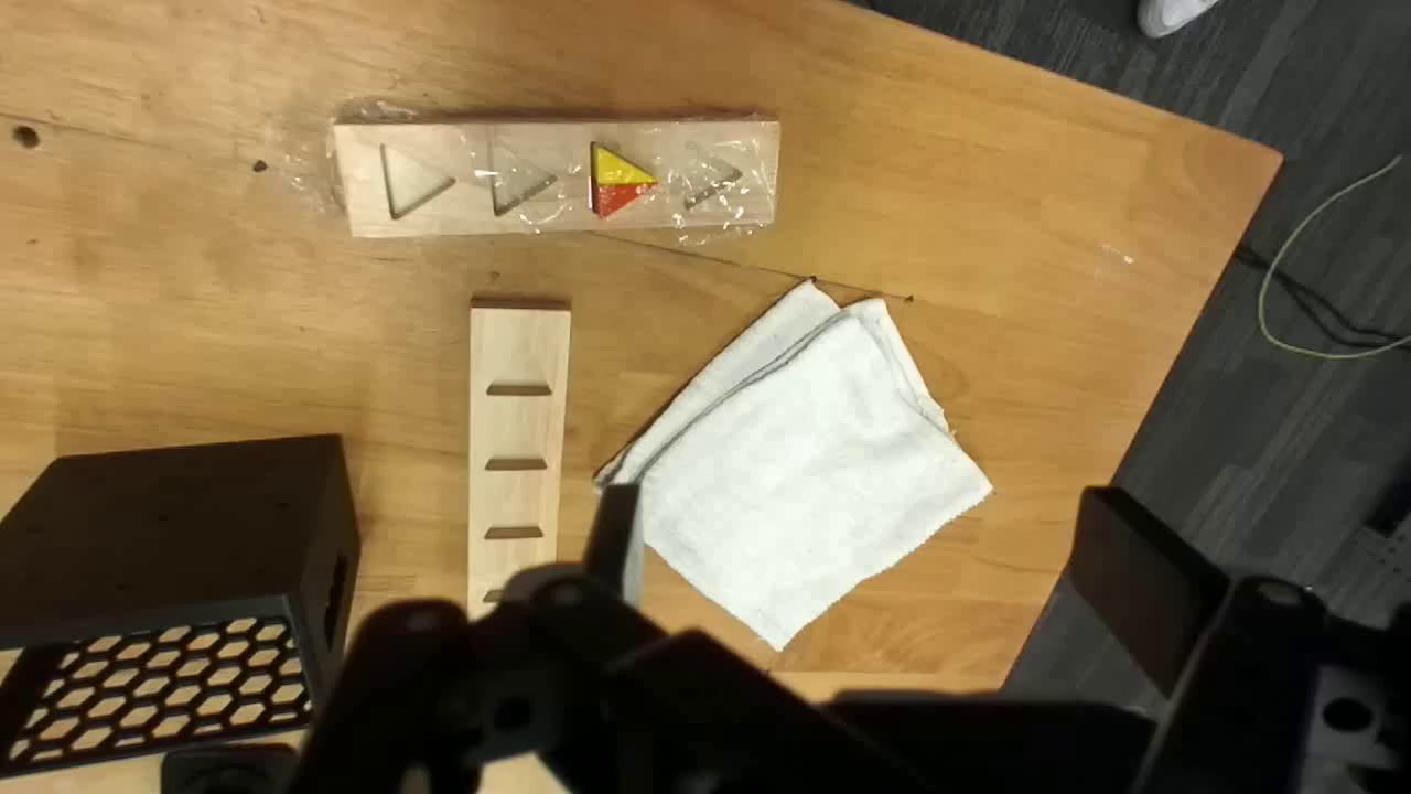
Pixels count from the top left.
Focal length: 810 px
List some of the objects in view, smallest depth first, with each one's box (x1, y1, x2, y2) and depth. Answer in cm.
black hexagonal mesh box: [0, 436, 359, 777], 31.7 cm
wooden block with slots: [333, 118, 779, 237], 38.3 cm
yellow triangle piece: [592, 143, 656, 185], 39.1 cm
red triangle piece: [592, 182, 656, 218], 40.2 cm
wooden block with slots: [467, 303, 571, 618], 44.0 cm
white cloth: [597, 281, 991, 650], 53.6 cm
black cable: [1234, 244, 1404, 350], 184.2 cm

